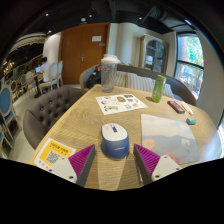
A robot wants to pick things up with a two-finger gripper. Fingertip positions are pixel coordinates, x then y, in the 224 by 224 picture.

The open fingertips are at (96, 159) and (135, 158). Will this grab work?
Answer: No

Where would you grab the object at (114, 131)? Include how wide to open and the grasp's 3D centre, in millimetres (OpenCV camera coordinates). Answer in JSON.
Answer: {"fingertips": [[97, 141], [130, 140]], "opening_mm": 89, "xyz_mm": [6, 77, 220]}

